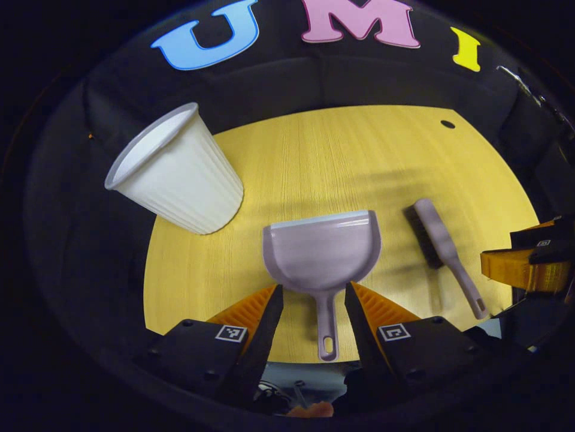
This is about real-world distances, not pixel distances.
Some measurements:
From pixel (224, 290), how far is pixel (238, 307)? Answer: 21.8 cm
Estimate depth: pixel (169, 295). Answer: 32.6 cm
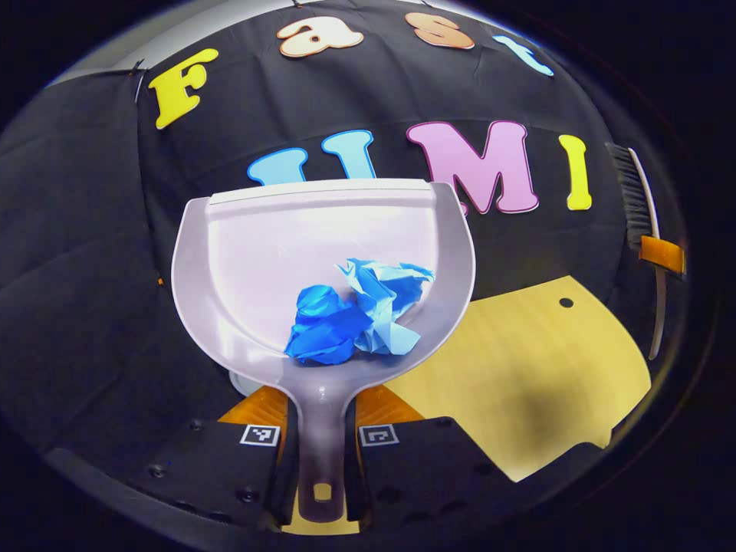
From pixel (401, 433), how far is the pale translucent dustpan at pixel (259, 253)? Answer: 14.2 cm
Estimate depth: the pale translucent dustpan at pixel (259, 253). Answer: 14.9 cm
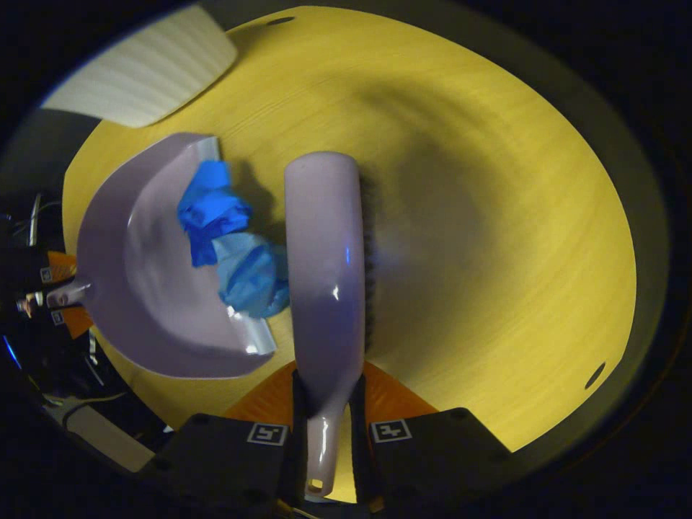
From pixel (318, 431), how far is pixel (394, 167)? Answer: 18.9 cm
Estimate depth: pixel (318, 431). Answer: 10.1 cm
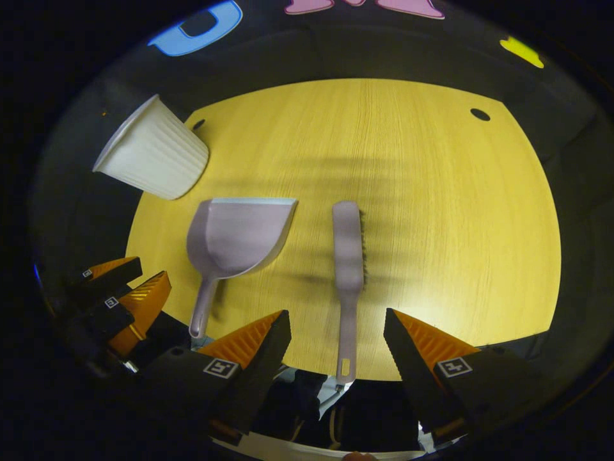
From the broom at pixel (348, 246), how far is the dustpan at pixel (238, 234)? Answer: 18.4 cm
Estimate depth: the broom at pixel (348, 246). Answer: 24.1 cm
